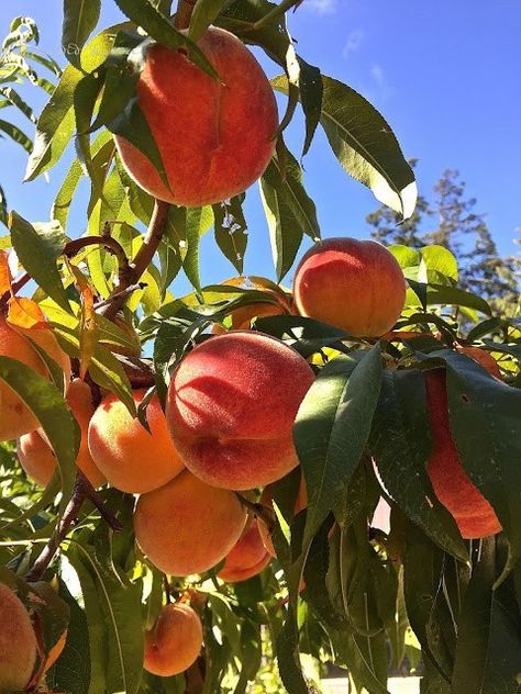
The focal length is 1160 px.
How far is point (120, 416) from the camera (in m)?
0.583
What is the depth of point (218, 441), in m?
0.525
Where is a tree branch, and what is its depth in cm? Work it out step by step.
Location: (70, 522)
Edge pixels: (28, 580), (96, 491)
Size in the image = sqrt((96 - 28)^2 + (580 - 491)^2) = 112 px
Physical size: about 5.6 cm
Depth = focal length * physical size / size in the image = 1160 * 5.6 / 112 = 58.0 cm
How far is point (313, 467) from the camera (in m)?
0.440
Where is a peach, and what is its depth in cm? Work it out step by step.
Location: (204, 122)
Edge pixels: (183, 203), (226, 32)
Size in the image = sqrt((226 - 183)^2 + (203 - 32)^2) = 176 px
Physical size: about 8.1 cm
Depth = focal length * physical size / size in the image = 1160 * 8.1 / 176 = 53.4 cm
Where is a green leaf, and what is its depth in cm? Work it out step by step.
Location: (335, 431)
Edge pixels: (305, 547), (375, 345)
Size in the image = sqrt((375 - 305)^2 + (547 - 345)^2) = 214 px
Physical size: about 8.3 cm
Depth = focal length * physical size / size in the image = 1160 * 8.3 / 214 = 45.0 cm
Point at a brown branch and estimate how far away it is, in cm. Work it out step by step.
Location: (139, 259)
Edge pixels: (107, 317), (168, 203)
Size in the image = sqrt((168 - 107)^2 + (317 - 203)^2) = 129 px
Physical size: about 6.6 cm
Depth = focal length * physical size / size in the image = 1160 * 6.6 / 129 = 59.3 cm
